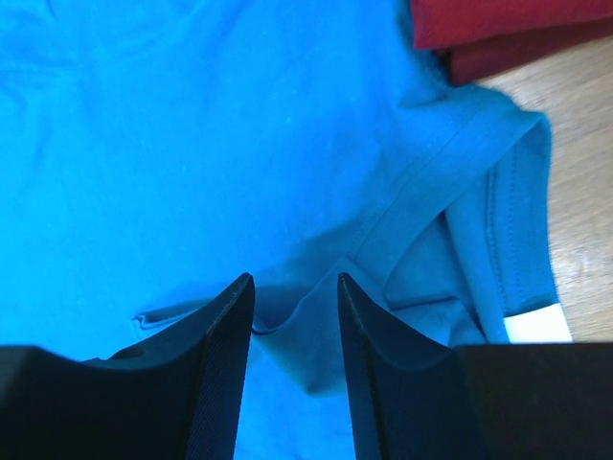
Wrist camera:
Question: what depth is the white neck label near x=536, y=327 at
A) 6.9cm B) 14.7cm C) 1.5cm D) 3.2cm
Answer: B

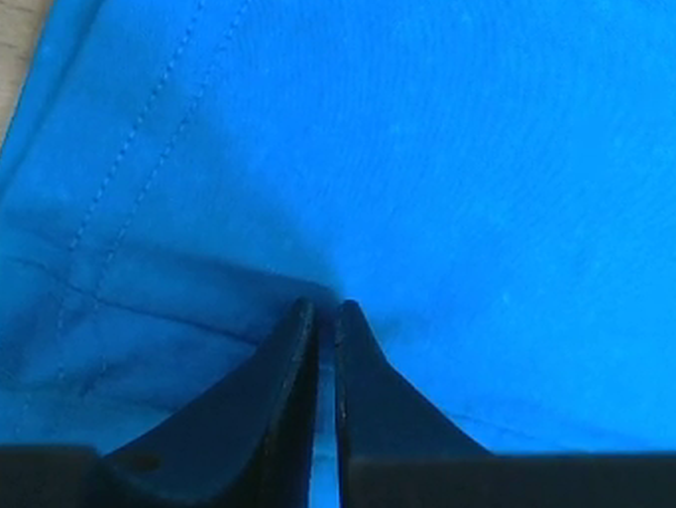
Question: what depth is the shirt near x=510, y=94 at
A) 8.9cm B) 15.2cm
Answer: B

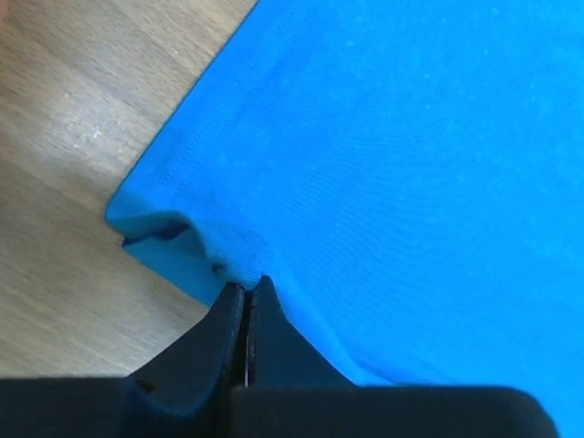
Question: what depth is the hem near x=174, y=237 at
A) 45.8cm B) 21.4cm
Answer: B

